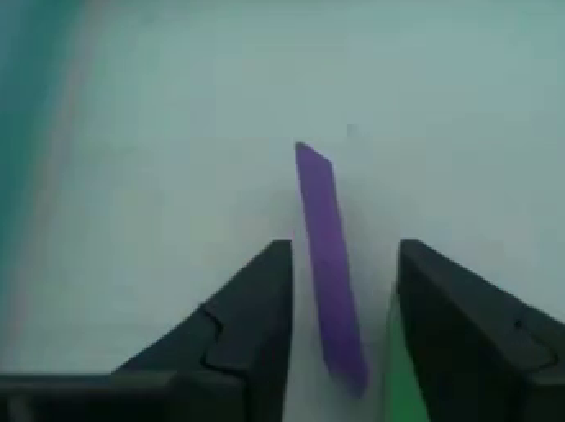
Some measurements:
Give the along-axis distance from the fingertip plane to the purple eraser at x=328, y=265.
Ignoring sideways offset, the purple eraser at x=328, y=265 is ahead of the fingertips along the approach axis by 12 millimeters.
